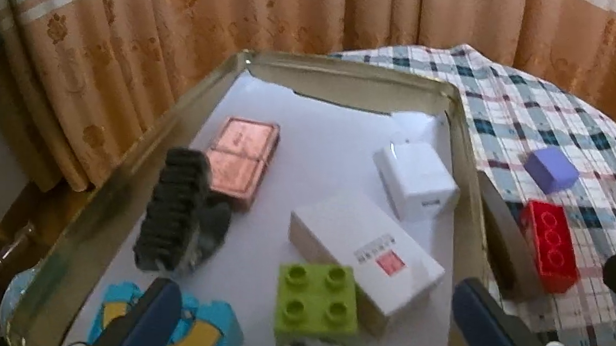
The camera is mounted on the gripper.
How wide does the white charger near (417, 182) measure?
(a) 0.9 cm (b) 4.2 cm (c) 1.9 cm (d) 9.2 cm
(b) 4.2 cm
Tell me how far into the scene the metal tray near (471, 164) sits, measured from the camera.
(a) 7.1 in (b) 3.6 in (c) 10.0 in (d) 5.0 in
(a) 7.1 in
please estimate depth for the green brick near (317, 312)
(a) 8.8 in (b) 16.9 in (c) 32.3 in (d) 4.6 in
(d) 4.6 in
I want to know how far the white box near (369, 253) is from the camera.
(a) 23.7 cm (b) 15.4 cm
(b) 15.4 cm
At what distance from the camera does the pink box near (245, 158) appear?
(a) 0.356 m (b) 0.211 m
(b) 0.211 m
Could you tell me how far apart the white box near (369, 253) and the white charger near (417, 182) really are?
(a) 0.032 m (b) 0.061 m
(b) 0.061 m
